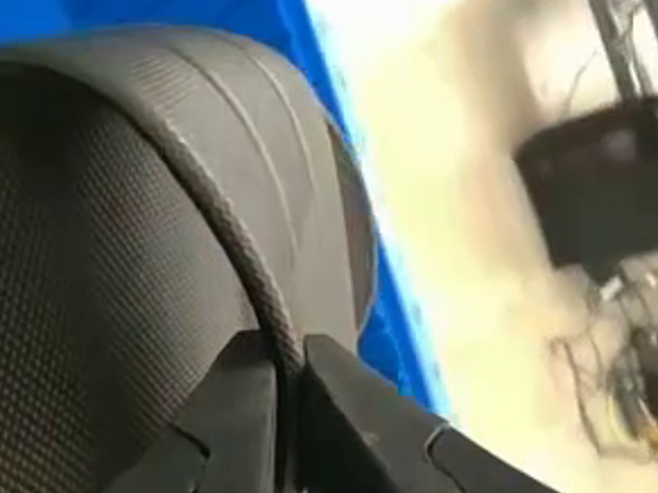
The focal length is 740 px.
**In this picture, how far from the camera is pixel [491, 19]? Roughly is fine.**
Roughly 2.9 m.

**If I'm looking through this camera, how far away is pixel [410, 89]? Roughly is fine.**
Roughly 2.4 m.

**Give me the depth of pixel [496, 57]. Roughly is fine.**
Roughly 2.8 m.

